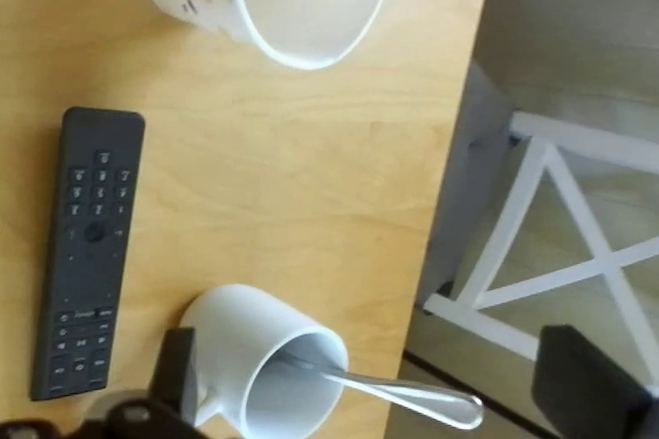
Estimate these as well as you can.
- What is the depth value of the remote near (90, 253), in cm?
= 35.8
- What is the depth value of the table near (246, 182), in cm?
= 43.1
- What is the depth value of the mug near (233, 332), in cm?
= 39.5
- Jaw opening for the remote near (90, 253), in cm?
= 4.5
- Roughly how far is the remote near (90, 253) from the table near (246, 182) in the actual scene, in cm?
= 12.5
